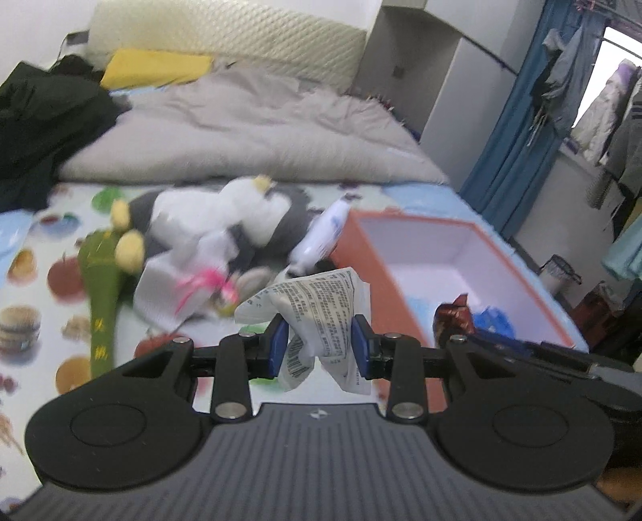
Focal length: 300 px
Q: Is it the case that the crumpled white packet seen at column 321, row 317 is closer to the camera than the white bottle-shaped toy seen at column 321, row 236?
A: yes
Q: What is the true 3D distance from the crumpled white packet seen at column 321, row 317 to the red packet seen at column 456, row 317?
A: 4.1 inches
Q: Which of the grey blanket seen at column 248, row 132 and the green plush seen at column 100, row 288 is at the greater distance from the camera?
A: the grey blanket
